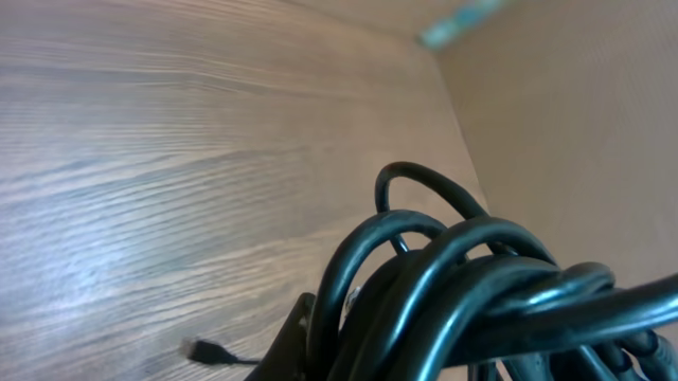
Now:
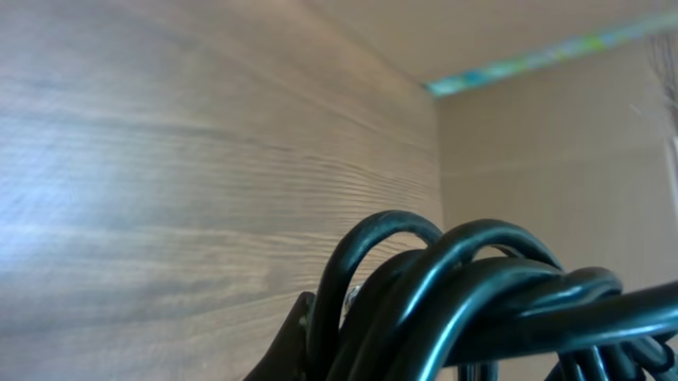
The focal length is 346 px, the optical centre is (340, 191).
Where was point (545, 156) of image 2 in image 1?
[561, 75]
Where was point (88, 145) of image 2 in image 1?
[132, 203]
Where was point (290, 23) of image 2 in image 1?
[271, 26]
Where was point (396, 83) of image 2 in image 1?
[390, 47]
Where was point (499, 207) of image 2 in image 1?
[526, 141]
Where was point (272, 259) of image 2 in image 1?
[322, 255]
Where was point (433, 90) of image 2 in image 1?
[428, 41]
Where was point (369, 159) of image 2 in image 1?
[384, 132]
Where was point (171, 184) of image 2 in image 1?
[212, 215]
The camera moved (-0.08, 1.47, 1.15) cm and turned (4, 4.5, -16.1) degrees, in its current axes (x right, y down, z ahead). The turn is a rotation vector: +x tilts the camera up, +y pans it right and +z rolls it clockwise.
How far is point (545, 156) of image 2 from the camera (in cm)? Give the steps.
In image 1: (561, 75)
Lens distortion: small
With the camera's turn undone = (561, 75) rotated by (-4, -4.5, 16.1) degrees = (540, 163)
Shift in y = 163 - 156 = 7 px, too small to triangulate
Depth by eye ~ 72.7 cm
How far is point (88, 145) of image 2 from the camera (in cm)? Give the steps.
In image 1: (132, 203)
Lens distortion: small
With the camera's turn undone = (132, 203) rotated by (-4, -4.5, 16.1) degrees = (95, 163)
Shift in y = 163 - 145 = 18 px
Pixels from centre = 163 - 191 = -28 px
Depth = (focal length * move down - pixels from centre * move ahead) / shift = (346 * 1.47 - (-28) * 1.15) / 18 = (508.62 - (-32.2)) / 18 = 540.82 / 18 = 30.0 cm
